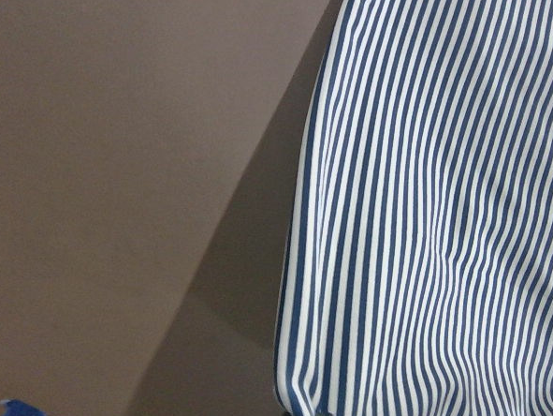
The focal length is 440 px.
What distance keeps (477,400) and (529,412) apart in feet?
0.118

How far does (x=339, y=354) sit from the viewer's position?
0.214 metres

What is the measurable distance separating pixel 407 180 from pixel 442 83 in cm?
6.1

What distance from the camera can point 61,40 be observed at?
0.697 ft

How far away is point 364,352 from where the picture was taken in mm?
221

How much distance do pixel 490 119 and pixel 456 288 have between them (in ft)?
0.332

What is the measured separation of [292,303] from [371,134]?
0.104 meters

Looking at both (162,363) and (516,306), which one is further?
(516,306)

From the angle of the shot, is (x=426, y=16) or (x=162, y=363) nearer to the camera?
(x=162, y=363)

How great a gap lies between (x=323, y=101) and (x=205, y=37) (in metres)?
0.069

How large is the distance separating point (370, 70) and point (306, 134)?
0.052 m

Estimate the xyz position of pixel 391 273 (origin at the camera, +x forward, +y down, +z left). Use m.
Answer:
(0.232, 0.035, -0.061)

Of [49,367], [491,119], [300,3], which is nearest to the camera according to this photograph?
[49,367]

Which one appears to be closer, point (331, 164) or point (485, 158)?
point (331, 164)

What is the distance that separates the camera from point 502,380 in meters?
0.250

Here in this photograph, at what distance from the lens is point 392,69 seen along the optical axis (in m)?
0.241

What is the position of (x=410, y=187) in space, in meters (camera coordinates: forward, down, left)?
(0.240, -0.011, -0.074)

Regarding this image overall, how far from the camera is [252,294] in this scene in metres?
0.226

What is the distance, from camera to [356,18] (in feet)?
0.774

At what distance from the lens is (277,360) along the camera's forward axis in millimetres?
177

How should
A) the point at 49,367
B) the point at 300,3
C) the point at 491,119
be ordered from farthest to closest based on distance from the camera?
the point at 491,119 → the point at 300,3 → the point at 49,367

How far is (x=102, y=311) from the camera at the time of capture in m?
0.215

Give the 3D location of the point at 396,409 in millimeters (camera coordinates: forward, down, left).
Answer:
(225, 104, -62)
